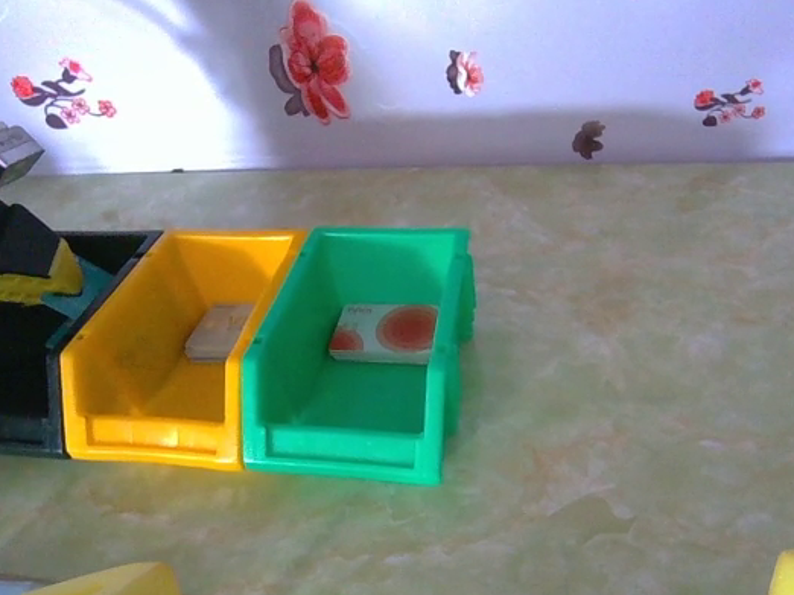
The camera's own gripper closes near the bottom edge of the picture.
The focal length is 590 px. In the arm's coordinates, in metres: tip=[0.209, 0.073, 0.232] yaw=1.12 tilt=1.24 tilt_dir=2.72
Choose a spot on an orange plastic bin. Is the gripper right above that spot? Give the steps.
Orange plastic bin: pixel (140, 428)
Spot straight below the gripper: below the picture
Gap right in the picture ≈ -0.222 m
Gap up in the picture ≈ 0.192 m
Picture right, in the arm's axes = (cos(yaw), sin(yaw)) = (cos(1.12), sin(1.12)) = (0.436, 0.900)
Picture up, in the arm's axes = (-sin(yaw), cos(yaw)) = (-0.900, 0.436)
Move = gap right × picture right + gap up × picture up = -0.222 × (0.436, 0.900) + 0.192 × (-0.900, 0.436) = (-0.270, -0.116) m
Target = tip + move = (0.209, 0.073) + (-0.270, -0.116) = (-0.061, -0.043) m
Length of the move = √((-0.270)² + (-0.116)²) = 0.294 m
Lined up (within 0.02 m)? 0.294 ≥ 0.02, so no
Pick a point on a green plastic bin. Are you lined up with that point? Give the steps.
Green plastic bin: pixel (352, 446)
Spot straight below the gripper: below the picture
Gap right in the picture ≈ -0.086 m
Gap up in the picture ≈ 0.172 m
Picture right, in the arm's axes = (cos(yaw), sin(yaw)) = (cos(1.12), sin(1.12)) = (0.436, 0.900)
Picture up, in the arm's axes = (-sin(yaw), cos(yaw)) = (-0.900, 0.436)
Move = gap right × picture right + gap up × picture up = -0.086 × (0.436, 0.900) + 0.172 × (-0.900, 0.436) = (-0.192, -0.002) m
Target = tip + move = (0.209, 0.073) + (-0.192, -0.002) = (0.017, 0.071) m
Length of the move = √((-0.192)² + (-0.002)²) = 0.192 m
Lined up (within 0.02 m)? 0.192 ≥ 0.02, so no
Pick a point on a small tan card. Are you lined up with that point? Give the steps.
Small tan card: pixel (216, 332)
Spot straight below the gripper: below the picture
Gap right in the picture ≈ -0.219 m
Gap up in the picture ≈ 0.310 m
Picture right, in the arm's axes = (cos(yaw), sin(yaw)) = (cos(1.12), sin(1.12)) = (0.436, 0.900)
Picture up, in the arm's axes = (-sin(yaw), cos(yaw)) = (-0.900, 0.436)
Move = gap right × picture right + gap up × picture up = -0.219 × (0.436, 0.900) + 0.310 × (-0.900, 0.436) = (-0.374, -0.062) m
Target = tip + move = (0.209, 0.073) + (-0.374, -0.062) = (-0.165, 0.011) m
Length of the move = √((-0.374)² + (-0.062)²) = 0.379 m
Lined up (within 0.02 m)? 0.379 ≥ 0.02, so no
